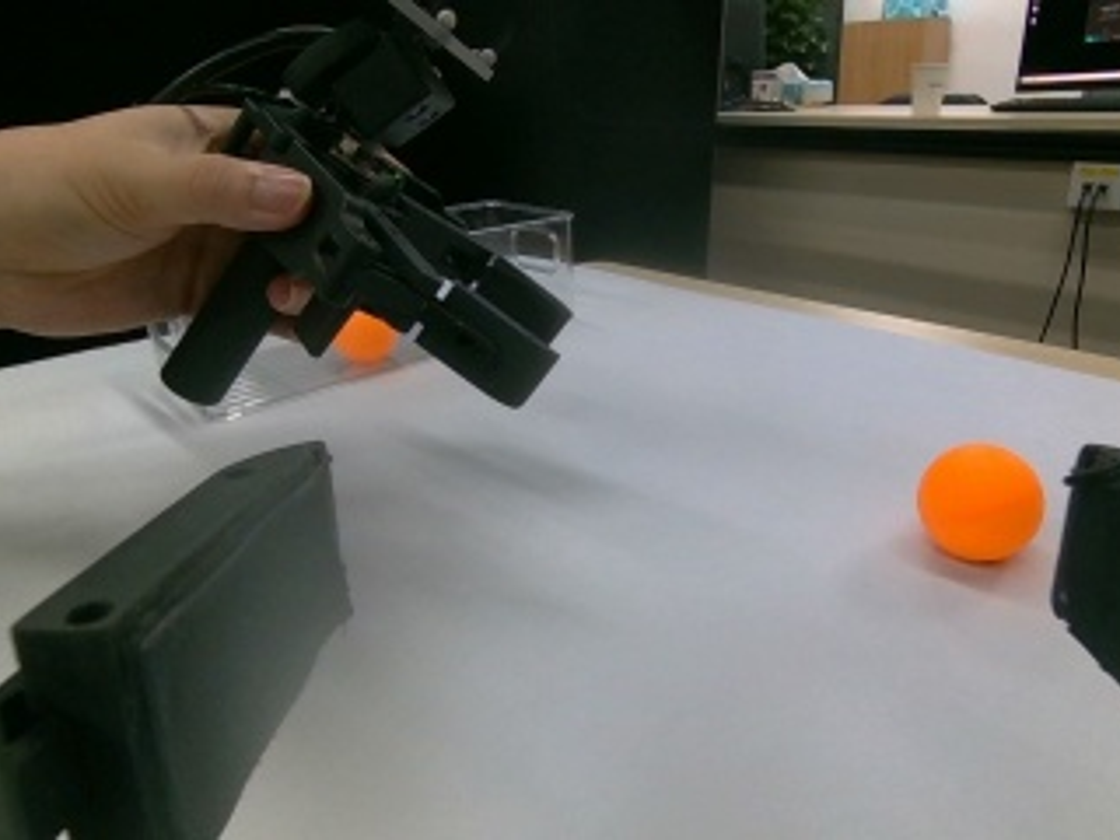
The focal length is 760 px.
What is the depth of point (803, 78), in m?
2.01
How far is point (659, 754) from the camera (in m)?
0.19
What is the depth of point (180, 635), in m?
0.06
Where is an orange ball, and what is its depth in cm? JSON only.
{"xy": [978, 498], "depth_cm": 24.4}
